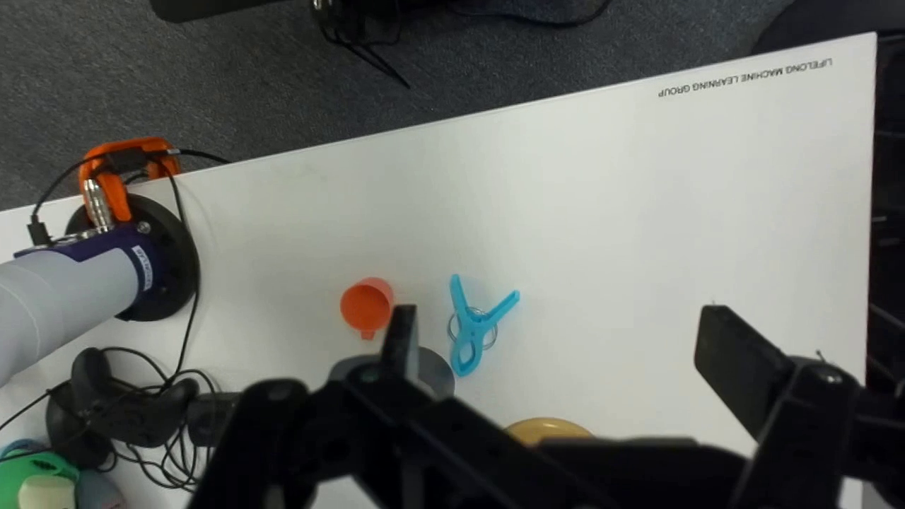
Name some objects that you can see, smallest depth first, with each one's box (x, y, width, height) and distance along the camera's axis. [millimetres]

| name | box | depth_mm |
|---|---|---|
| orange clamp | [78, 137, 103, 85] | 594 |
| orange plastic cup | [340, 277, 54, 63] | 606 |
| blue plastic clamp | [450, 274, 70, 103] | 619 |

